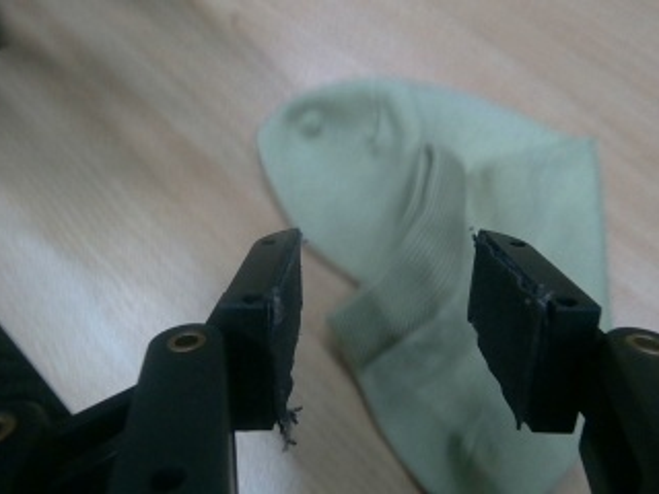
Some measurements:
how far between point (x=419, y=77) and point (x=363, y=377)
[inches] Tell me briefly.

The real-world distance between point (x=419, y=77) and point (x=363, y=377) is approximately 4.1 inches.

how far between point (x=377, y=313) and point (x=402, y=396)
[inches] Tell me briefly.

The real-world distance between point (x=377, y=313) and point (x=402, y=396) is approximately 1.0 inches.

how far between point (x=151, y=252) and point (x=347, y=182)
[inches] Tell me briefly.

The real-world distance between point (x=151, y=252) and point (x=347, y=182) is approximately 2.6 inches.

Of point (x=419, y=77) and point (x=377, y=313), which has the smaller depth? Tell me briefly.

In the depth comparison of point (x=419, y=77) and point (x=377, y=313), the closer one is point (x=377, y=313).

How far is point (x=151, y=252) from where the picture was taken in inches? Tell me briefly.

From where the picture was taken, point (x=151, y=252) is about 5.6 inches away.

